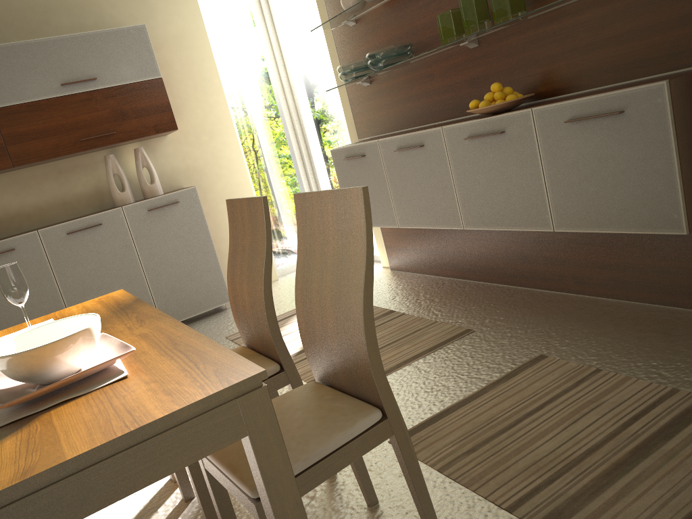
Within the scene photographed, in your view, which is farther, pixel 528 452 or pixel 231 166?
pixel 231 166

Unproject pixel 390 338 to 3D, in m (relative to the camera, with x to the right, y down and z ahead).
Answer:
(0.25, 0.43, 3.28)

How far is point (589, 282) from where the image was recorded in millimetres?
3115

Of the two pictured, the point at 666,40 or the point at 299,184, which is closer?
the point at 666,40

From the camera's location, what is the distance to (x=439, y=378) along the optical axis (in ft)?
8.73

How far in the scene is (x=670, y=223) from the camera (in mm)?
2266

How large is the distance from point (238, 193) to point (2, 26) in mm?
2077

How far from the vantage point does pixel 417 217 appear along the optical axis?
11.8ft

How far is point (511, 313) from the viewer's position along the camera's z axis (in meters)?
3.20

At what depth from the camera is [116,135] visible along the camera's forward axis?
171 inches

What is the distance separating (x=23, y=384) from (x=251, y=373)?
60 centimetres

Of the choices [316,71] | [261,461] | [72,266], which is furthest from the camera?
[316,71]

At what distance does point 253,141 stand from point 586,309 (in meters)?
3.37

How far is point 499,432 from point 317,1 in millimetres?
3508

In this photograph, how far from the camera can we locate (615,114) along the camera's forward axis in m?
2.28

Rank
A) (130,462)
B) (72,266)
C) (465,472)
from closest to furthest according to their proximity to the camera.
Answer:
(130,462)
(465,472)
(72,266)

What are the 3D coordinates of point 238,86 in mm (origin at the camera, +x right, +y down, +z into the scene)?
(-938, -1512, 5249)

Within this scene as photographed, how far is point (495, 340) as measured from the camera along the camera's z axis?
2912mm

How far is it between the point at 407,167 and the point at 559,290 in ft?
3.65

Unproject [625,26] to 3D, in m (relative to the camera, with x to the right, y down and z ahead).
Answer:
(1.17, -0.98, 2.52)

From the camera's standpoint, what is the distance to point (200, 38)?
494cm

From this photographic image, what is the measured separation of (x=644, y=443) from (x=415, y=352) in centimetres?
129

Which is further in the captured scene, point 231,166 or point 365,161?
point 231,166
